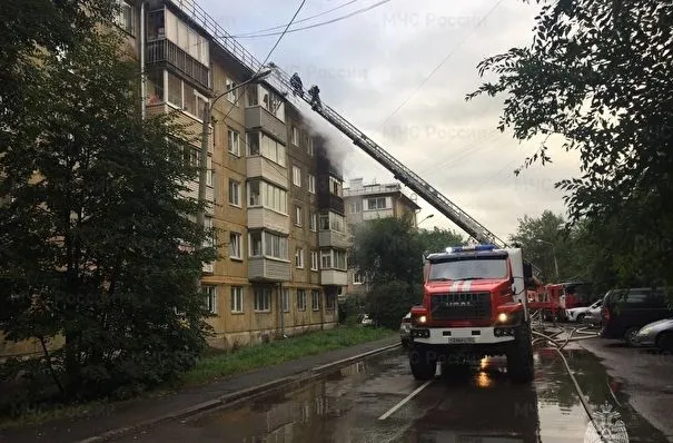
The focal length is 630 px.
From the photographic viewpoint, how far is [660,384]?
12.3 m

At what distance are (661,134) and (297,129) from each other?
117ft

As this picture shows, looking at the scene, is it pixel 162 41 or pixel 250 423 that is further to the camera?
pixel 162 41

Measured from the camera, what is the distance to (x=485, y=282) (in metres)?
13.7

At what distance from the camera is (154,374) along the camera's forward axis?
38.2ft

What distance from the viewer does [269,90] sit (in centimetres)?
3441

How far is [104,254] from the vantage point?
11523 mm

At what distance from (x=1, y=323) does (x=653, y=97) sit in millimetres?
10522

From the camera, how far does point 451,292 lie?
13.5 meters

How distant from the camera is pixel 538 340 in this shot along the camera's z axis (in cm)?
2470

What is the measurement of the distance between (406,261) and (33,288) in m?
33.5

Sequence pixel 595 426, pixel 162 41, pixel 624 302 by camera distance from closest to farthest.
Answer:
1. pixel 624 302
2. pixel 595 426
3. pixel 162 41

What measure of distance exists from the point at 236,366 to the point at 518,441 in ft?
33.9

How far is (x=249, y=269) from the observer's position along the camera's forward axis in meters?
30.9

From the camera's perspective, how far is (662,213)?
16.8ft

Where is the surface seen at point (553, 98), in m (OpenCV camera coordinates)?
(2.04, -1.16, 5.89)

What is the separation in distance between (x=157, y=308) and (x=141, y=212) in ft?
6.17

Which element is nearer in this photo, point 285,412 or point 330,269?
point 285,412

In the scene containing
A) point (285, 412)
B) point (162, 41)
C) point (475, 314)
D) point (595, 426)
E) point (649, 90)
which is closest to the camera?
point (649, 90)

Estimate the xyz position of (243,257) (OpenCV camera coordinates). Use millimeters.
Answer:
(-4588, 1775, 30766)

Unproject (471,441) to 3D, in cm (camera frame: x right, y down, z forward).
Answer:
(165, 270, 770)

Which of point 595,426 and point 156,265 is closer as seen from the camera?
point 595,426

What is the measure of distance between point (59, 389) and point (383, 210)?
2706 inches
